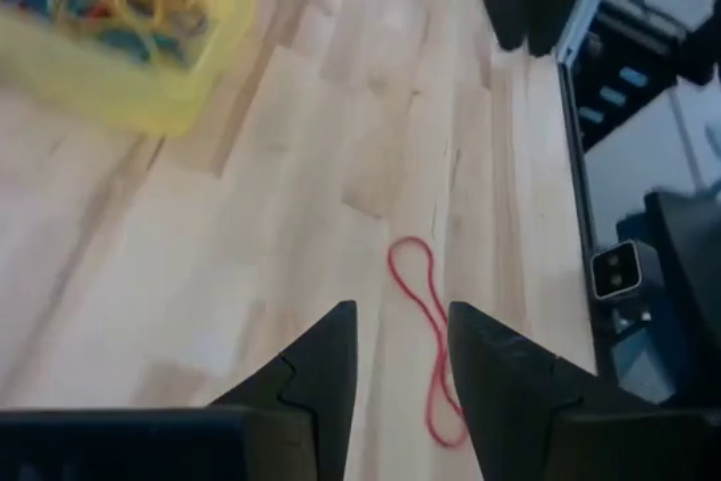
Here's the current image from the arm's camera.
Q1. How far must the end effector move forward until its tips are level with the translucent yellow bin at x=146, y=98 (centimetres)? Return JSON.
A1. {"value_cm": 17.9}

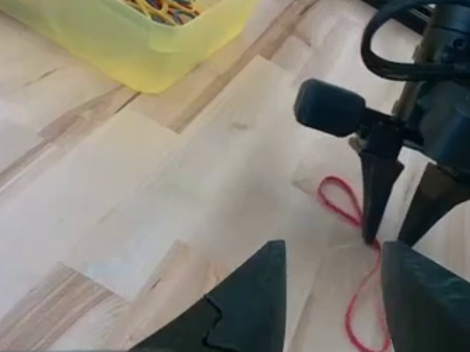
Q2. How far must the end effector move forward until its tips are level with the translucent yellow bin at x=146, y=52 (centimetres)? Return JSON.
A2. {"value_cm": 22.7}

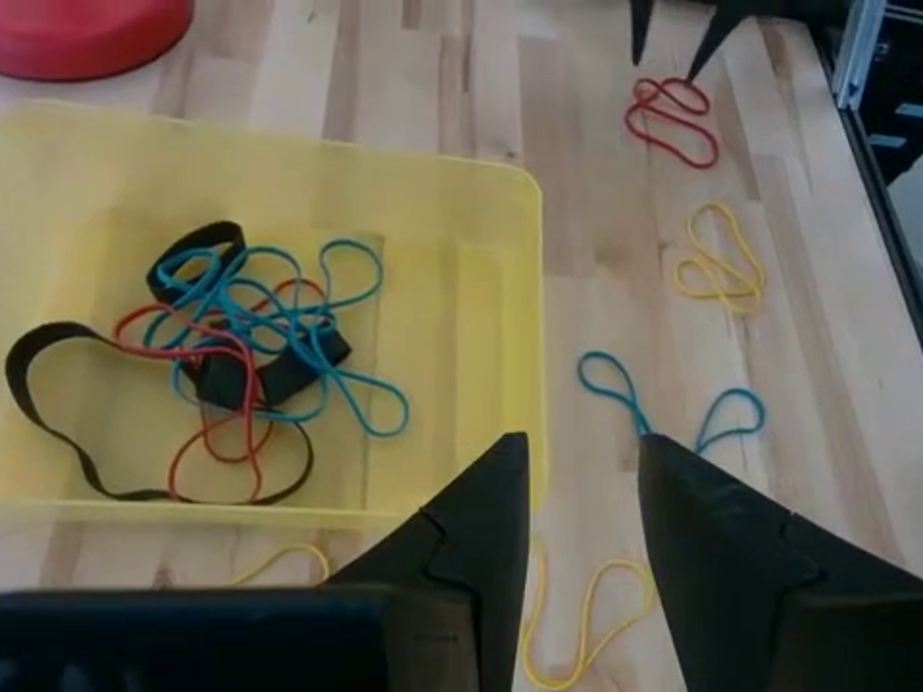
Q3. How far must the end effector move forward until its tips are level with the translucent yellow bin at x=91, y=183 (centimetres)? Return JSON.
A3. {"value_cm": 23.7}

